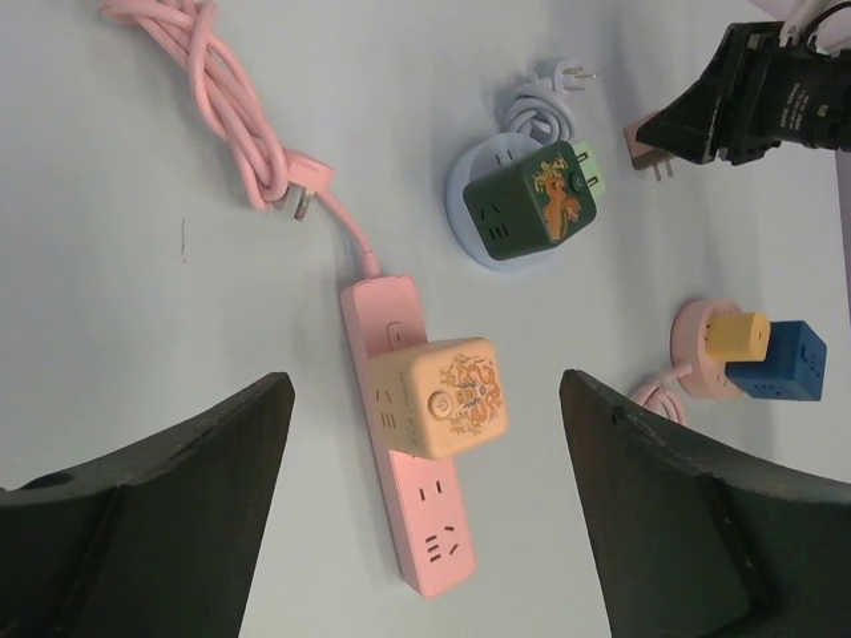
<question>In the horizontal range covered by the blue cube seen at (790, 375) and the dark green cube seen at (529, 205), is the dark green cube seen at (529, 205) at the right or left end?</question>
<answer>Left.</answer>
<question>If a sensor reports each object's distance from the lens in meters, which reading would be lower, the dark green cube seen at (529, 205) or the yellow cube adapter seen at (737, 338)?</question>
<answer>The dark green cube.</answer>
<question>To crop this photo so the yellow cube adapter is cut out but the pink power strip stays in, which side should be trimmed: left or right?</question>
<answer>Right.</answer>
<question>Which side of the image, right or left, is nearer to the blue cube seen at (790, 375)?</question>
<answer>Right.</answer>
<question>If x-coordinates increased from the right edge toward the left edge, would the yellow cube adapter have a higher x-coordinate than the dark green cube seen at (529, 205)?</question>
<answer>No.</answer>
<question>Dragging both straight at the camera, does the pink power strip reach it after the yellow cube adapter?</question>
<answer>No.</answer>
